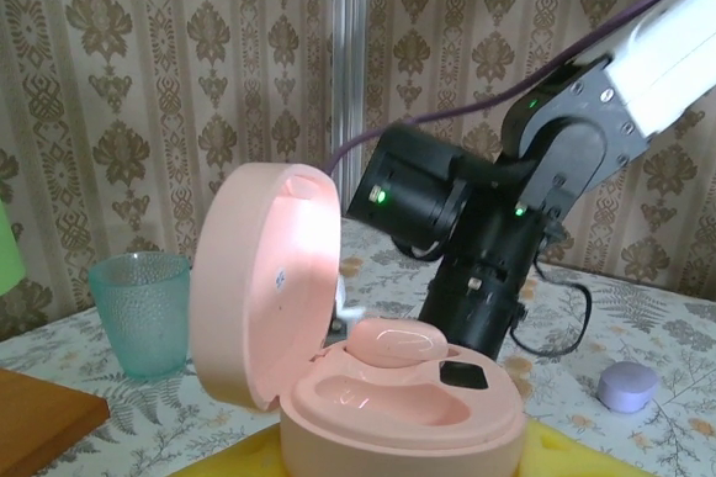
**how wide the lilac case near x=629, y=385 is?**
4.6 cm

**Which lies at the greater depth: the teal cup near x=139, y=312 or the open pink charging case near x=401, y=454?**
the teal cup

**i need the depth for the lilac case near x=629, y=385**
41.7 cm

